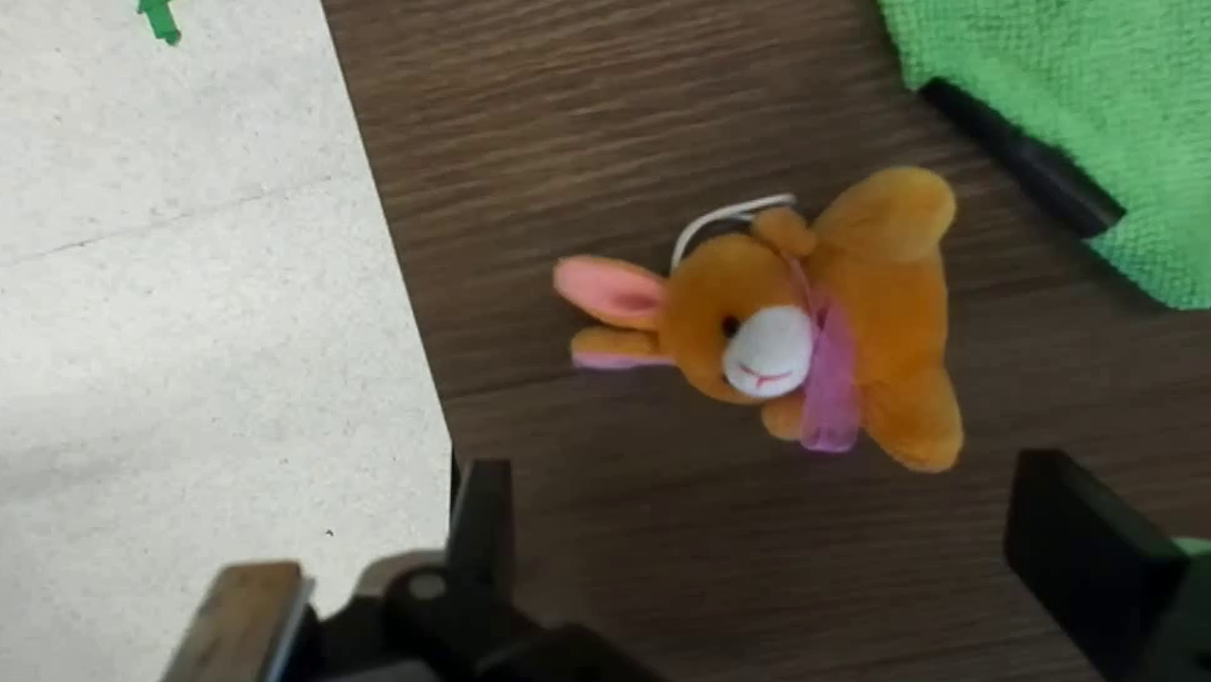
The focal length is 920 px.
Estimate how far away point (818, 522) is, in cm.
24.0
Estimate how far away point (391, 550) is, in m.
1.125
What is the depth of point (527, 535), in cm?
25.0
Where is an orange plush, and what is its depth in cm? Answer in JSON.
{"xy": [795, 316], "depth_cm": 18.2}
